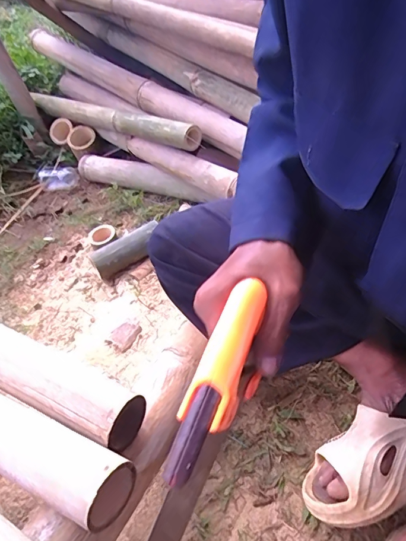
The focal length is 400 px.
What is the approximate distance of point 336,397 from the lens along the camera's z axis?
61.4 cm

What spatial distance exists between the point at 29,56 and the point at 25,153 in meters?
0.348

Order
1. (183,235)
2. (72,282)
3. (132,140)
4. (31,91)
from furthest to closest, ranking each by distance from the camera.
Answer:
(31,91) > (132,140) > (72,282) > (183,235)

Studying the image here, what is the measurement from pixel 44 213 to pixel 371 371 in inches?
34.58

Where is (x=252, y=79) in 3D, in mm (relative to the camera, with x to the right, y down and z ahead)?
(109, -419, 870)

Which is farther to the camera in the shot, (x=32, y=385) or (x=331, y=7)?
(x=32, y=385)

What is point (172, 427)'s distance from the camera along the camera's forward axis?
19.77 inches

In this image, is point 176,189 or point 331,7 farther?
point 176,189

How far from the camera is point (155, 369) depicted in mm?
548

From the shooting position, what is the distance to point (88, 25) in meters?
1.105

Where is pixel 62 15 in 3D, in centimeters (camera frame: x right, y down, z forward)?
(-37.2, -67.5, 104.8)

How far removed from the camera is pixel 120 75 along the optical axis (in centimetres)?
99.4

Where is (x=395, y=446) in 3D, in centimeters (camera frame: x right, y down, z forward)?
(22.9, 21.0, 47.1)

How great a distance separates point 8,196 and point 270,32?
0.938m

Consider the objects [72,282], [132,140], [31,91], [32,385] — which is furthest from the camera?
[31,91]

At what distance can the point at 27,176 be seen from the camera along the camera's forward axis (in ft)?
3.737

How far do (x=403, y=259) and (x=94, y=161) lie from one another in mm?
949

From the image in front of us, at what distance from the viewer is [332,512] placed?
1.467 feet

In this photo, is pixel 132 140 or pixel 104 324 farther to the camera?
pixel 132 140

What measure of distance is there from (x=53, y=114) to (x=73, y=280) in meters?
0.553

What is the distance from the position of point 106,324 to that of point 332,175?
57.9 cm

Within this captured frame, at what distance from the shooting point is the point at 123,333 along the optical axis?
738 millimetres

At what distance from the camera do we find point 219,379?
272mm
